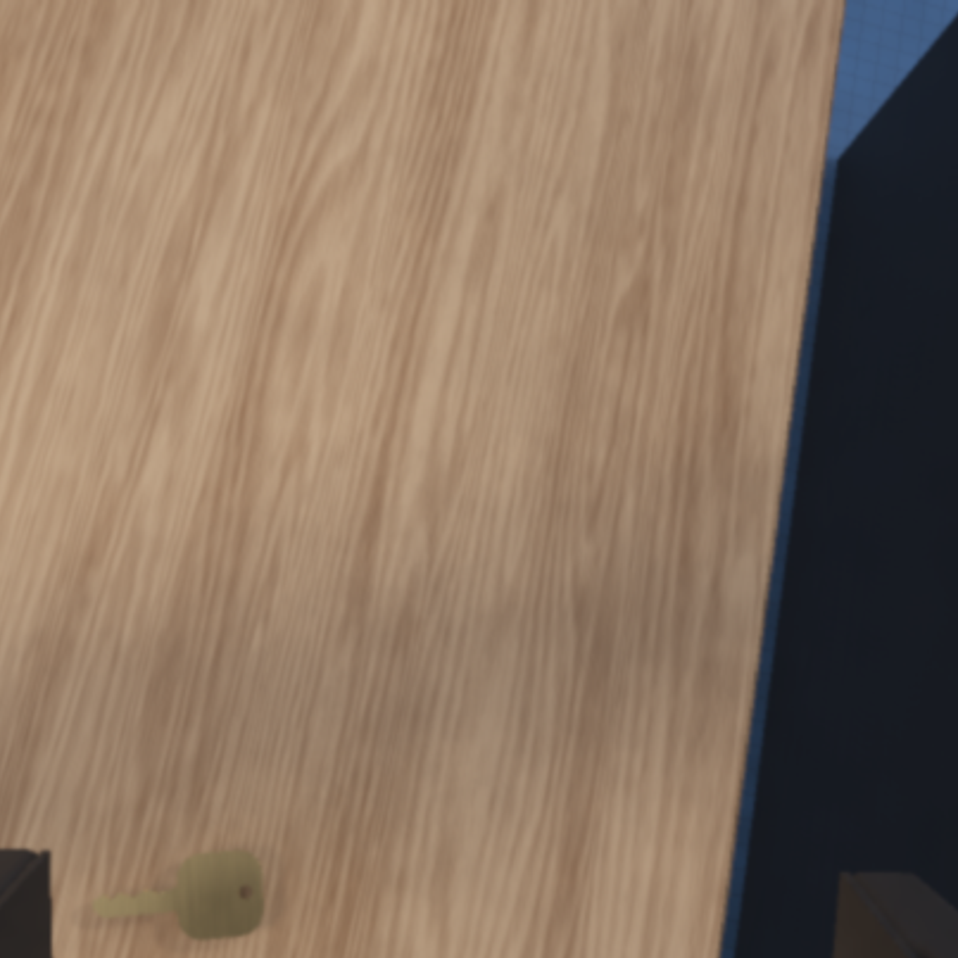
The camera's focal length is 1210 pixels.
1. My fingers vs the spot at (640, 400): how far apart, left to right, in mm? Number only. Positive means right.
+63
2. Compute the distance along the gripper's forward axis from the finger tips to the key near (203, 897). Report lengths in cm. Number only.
19.9
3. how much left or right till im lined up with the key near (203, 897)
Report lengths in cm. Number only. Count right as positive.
-7.4
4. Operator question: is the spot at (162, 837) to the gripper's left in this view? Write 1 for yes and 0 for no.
1
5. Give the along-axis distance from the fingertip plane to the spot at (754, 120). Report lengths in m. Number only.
0.324
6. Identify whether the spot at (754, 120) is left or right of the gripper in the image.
right
